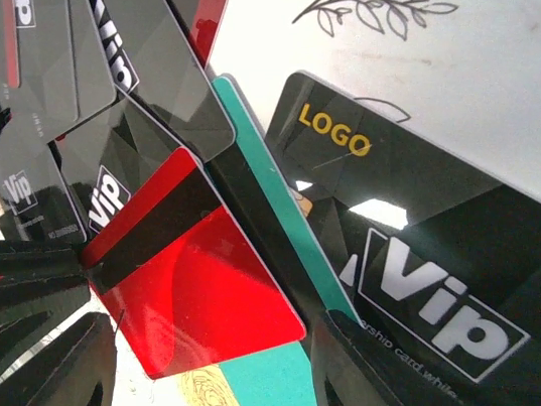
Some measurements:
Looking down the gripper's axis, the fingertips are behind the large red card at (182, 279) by 1.1 in.
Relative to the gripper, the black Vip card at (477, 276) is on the right.
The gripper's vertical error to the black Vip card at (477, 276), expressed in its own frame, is 1.0 in up.
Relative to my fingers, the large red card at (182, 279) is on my left.
